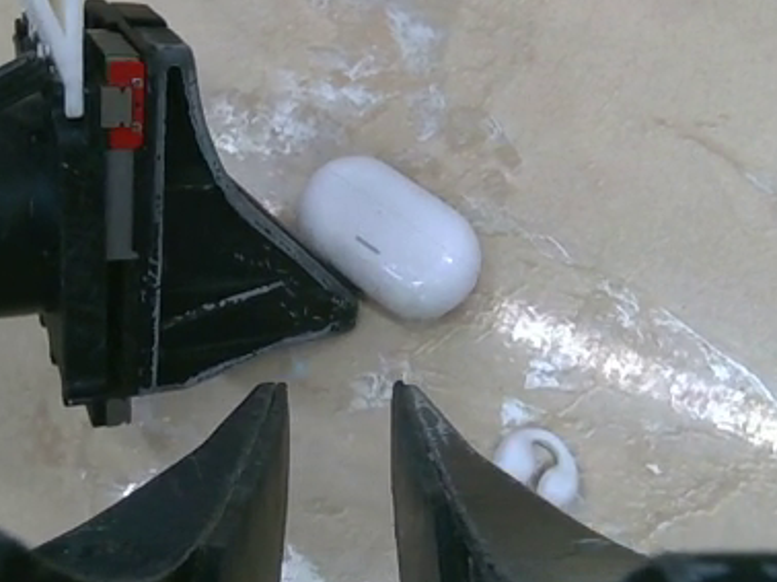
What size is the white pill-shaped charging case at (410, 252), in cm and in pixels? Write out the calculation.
Actual size ≈ 6.5 cm
Endpoints: (311, 181), (469, 294)
Size in pixels = √((469 - 311)² + (294 - 181)²) = 194 px
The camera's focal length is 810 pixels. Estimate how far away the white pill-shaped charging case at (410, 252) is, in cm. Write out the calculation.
Distance from the camera = focal length × actual size / size in pixels = 810 × 6.5 / 194 = 27.1 cm
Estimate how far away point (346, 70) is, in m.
0.31
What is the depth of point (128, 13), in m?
0.21
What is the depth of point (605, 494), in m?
0.26
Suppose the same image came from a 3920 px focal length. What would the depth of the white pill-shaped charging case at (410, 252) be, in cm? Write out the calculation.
Distance from the camera = focal length × actual size / size in pixels = 3920 × 6.5 / 194 = 131.3 cm
